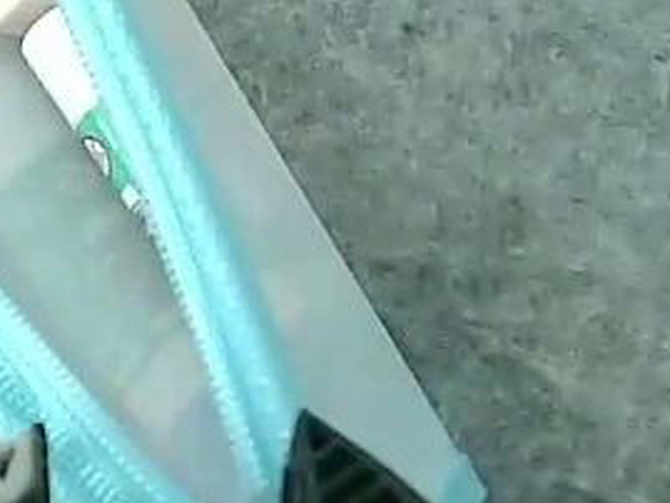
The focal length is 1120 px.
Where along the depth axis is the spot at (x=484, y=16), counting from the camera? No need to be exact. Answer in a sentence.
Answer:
The depth is 26 cm.
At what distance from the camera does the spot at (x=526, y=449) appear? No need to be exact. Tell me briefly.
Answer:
Looks like 24 cm.
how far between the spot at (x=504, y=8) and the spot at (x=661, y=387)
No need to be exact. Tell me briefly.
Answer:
9 cm
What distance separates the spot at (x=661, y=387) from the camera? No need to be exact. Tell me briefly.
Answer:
About 24 cm.
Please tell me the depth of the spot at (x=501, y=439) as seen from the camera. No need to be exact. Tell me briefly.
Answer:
Estimated at 24 cm.
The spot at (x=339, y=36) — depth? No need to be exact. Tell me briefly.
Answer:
25 cm from the camera.
